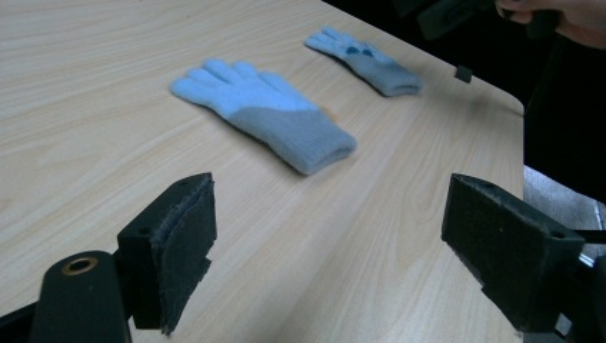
Range to the spot at pixel (263,36)?
~32.6 centimetres.

Quick check: how far is the spot at pixel (147,117) from the spot at pixel (290,87)?
~11.0 centimetres.

What is the distance between the spot at pixel (283,67) and the spot at pixel (470,159), measured point to point?
~18.6 centimetres.

